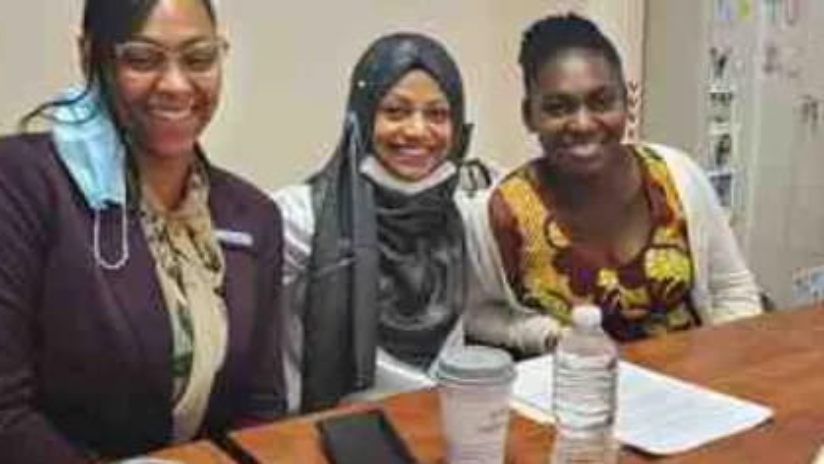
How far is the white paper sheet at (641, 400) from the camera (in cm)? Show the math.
Edge pixels: (517, 364), (751, 429)
Real size ≈ 32.4 cm
Apparent size = √((751 − 517)² + (429 − 364)²) = 243 px
Focal length ≈ 1130 px
Depth = focal length × real size / apparent size = 1130 × 32.4 / 243 = 150.7 cm
